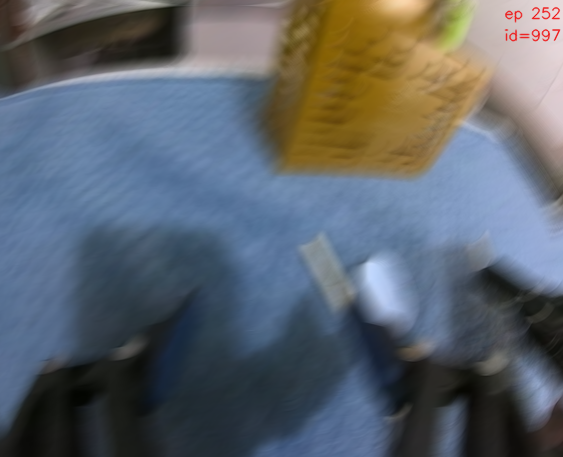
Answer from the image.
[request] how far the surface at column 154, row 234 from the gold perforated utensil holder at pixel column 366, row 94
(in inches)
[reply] 6.4
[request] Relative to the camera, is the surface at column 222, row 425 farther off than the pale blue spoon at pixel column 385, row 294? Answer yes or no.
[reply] No
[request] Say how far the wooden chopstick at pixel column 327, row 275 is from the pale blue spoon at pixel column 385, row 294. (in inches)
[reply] 1.6
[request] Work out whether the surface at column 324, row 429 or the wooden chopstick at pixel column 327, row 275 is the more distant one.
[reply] wooden chopstick at pixel column 327, row 275
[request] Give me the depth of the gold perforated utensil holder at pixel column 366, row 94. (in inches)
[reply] 6.3
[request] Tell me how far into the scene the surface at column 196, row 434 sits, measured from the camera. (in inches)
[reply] 4.0
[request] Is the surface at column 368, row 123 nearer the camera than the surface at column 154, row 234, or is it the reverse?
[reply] surface at column 154, row 234
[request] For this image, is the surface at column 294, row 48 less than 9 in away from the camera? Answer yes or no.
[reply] Yes
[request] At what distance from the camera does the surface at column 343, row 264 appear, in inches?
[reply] 6.8
